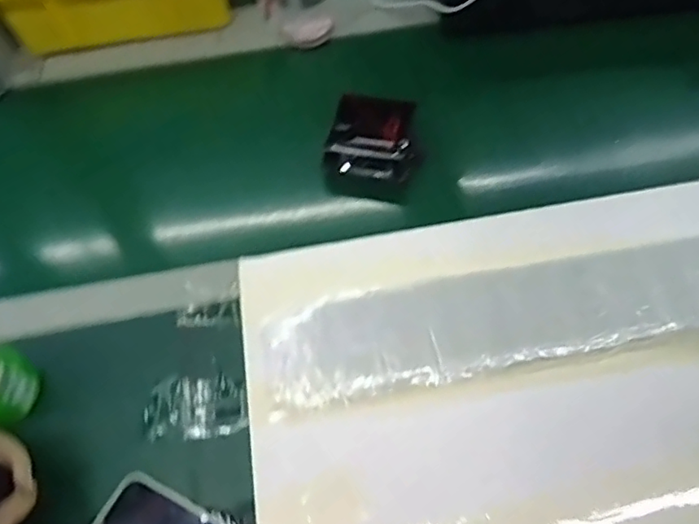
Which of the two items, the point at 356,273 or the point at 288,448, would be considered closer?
the point at 288,448

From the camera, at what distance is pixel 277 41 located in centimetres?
71.7

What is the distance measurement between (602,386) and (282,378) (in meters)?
0.28

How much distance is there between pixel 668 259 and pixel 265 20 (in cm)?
50.7

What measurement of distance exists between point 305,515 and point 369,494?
2.10 inches

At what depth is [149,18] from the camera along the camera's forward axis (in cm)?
72.1

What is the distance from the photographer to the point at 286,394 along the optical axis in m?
0.49

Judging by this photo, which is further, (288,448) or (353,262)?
(353,262)

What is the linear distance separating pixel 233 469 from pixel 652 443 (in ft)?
1.18

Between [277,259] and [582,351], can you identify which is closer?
[582,351]

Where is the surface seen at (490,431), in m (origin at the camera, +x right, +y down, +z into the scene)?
(0.121, 0.146, 0.483)

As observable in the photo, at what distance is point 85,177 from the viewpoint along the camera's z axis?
2.794ft

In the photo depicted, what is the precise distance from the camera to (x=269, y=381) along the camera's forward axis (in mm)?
497

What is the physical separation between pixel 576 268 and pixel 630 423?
14.5cm

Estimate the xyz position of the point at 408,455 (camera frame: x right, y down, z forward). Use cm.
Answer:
(5.0, 16.2, 47.4)

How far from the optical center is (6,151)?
0.79 m

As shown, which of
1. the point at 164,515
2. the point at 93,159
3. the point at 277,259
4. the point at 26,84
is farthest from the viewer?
the point at 93,159

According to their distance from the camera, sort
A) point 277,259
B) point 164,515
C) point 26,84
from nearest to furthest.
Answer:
point 164,515 < point 277,259 < point 26,84

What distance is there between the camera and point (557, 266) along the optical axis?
1.624ft

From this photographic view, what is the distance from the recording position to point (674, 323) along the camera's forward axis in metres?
0.47

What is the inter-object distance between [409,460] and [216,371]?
0.19m

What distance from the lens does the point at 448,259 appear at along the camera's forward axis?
0.57 m

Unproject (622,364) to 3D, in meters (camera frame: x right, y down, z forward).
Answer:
(0.236, 0.089, 0.481)
